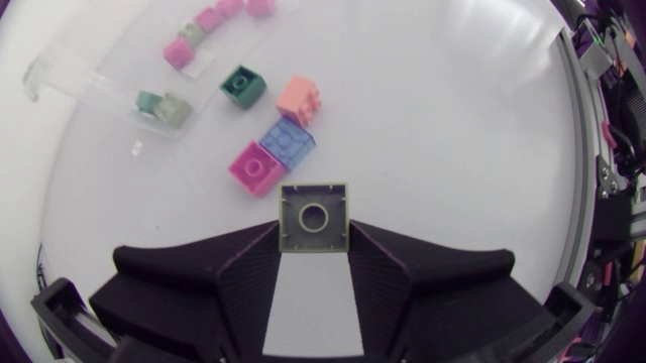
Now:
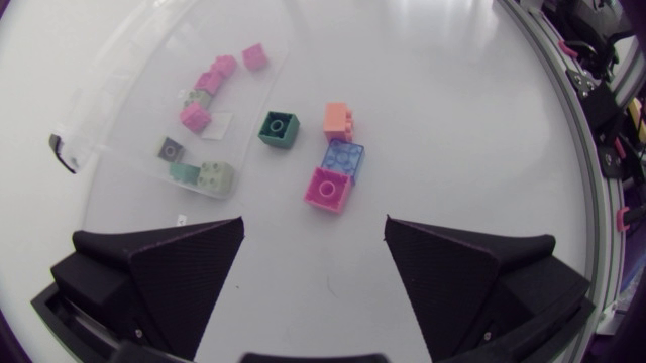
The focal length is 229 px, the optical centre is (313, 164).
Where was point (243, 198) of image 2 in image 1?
[189, 142]
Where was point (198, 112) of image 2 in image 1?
[182, 47]
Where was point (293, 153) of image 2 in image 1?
[249, 115]
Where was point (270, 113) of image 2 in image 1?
[240, 67]
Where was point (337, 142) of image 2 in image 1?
[287, 121]
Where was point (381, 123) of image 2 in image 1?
[349, 116]
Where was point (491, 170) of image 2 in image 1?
[451, 224]
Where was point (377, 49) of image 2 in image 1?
[390, 35]
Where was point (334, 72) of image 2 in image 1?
[330, 43]
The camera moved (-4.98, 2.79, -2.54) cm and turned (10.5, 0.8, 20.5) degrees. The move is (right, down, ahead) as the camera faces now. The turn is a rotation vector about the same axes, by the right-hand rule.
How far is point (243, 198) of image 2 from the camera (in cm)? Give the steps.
Same point in image 1: (189, 142)
Lens distortion: too large to triangulate
Estimated depth ≈ 22.9 cm
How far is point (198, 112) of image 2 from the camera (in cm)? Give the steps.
Same point in image 1: (182, 47)
Lens distortion: too large to triangulate
Estimated depth ≈ 26.2 cm
